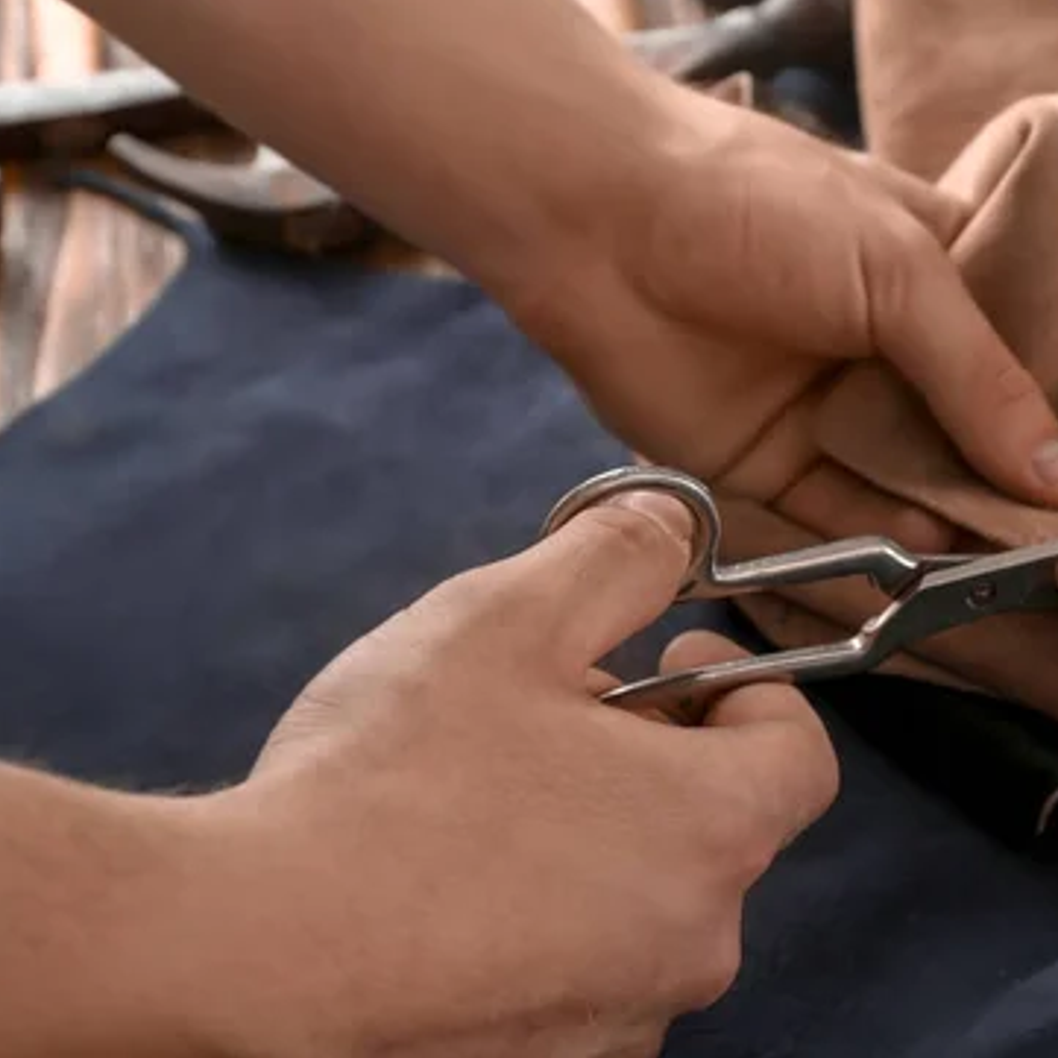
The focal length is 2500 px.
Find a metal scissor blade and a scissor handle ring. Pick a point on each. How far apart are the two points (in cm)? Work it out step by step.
Metal scissor blade: at (1041, 567), depth ≈ 55.2 cm
Scissor handle ring: at (652, 485), depth ≈ 50.7 cm
Gap in the image plane ≈ 8.4 cm
Depth gap = 55.2 - 50.7 = 4.5 cm
Distance = sqrt(gap in the image plane^2 + depth gap^2) = sqrt(8.4^2 + 4.5^2) = 9.5 cm
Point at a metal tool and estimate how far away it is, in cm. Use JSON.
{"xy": [886, 572], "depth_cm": 53.7}
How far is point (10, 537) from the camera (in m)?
0.734
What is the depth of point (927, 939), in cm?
57.9
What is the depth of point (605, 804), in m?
0.467
